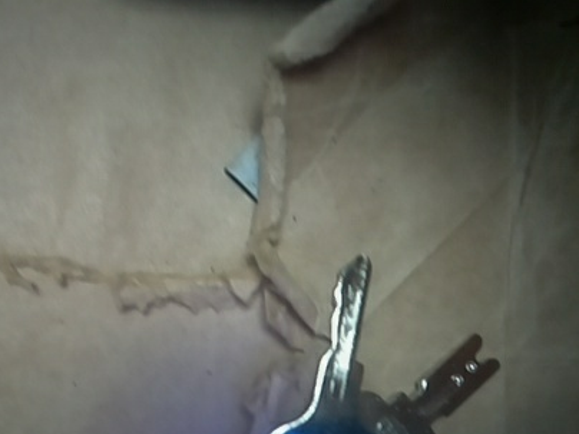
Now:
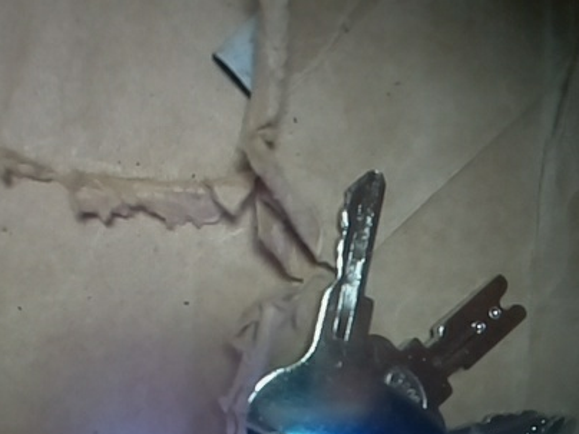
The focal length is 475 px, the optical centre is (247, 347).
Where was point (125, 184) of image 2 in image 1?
[157, 280]
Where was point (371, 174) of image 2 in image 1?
[360, 258]
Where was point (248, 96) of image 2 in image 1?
[255, 202]
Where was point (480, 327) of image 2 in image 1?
[458, 379]
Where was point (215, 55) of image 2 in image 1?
[227, 169]
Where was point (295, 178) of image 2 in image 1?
[296, 266]
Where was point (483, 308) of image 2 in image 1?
[461, 363]
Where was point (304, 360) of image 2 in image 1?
[306, 417]
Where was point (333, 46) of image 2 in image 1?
[324, 154]
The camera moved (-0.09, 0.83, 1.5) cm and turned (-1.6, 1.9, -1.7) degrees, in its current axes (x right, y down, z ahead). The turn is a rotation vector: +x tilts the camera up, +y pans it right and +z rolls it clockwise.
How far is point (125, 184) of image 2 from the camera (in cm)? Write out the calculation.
Same point in image 1: (157, 280)
Lens distortion: small
Corrected for the turn = (157, 280) rotated by (1.6, -1.9, 1.7) degrees = (142, 263)
Disparity in y = 263 - 184 = 79 px
Pixels from centre = 263 - 347 = -84 px
Depth = (focal length * move down - pixels from centre * move ahead) / disparity = (475 * 0.83 - (-84) * 1.5) / 79 = (394.25 - (-126)) / 79 = 520.25 / 79 = 6.6 cm
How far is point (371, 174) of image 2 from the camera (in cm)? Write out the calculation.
Same point in image 1: (360, 258)
Lens distortion: small
Corrected for the turn = (360, 258) rotated by (1.6, -1.9, 1.7) degrees = (347, 248)
Disparity in y = 248 - 174 = 74 px
Pixels from centre = 248 - 347 = -99 px
Depth = (focal length * move down - pixels from centre * move ahead) / disparity = (475 * 0.83 - (-99) * 1.5) / 74 = (394.25 - (-148.5)) / 74 = 542.75 / 74 = 7.3 cm
